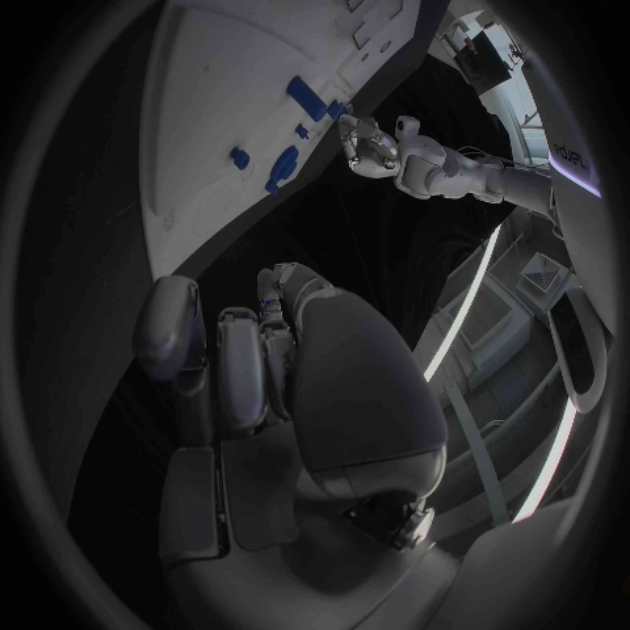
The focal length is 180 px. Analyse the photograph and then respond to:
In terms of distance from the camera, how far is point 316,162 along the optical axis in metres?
0.489

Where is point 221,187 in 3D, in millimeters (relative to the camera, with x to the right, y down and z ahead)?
(-102, -117, 166)

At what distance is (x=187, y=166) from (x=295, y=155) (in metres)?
0.233

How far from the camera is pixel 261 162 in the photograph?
0.206 meters

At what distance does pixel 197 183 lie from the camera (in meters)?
0.108

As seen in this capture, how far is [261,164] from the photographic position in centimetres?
21.3

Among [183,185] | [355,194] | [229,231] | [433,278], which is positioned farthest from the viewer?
[433,278]

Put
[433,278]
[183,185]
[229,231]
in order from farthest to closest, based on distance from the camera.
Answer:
1. [433,278]
2. [229,231]
3. [183,185]

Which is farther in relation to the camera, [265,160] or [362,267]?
[362,267]

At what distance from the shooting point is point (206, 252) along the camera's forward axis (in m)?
0.271

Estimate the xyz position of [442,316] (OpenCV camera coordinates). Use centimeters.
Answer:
(175.2, 2.3, 194.6)

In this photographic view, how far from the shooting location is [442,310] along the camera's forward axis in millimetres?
1966

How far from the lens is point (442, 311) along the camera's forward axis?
1.966 m

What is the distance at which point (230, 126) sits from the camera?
9.3 cm

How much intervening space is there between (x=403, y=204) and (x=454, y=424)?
1975 millimetres

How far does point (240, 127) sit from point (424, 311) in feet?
4.096

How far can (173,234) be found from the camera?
0.142 meters

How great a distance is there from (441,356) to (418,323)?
55.9cm

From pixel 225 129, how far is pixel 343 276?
30.57 inches

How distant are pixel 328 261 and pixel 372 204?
13.09 inches

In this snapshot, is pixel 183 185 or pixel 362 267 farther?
pixel 362 267

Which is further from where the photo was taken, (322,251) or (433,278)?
(433,278)

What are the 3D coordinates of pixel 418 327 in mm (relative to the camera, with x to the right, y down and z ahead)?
(711, 67, 1038)
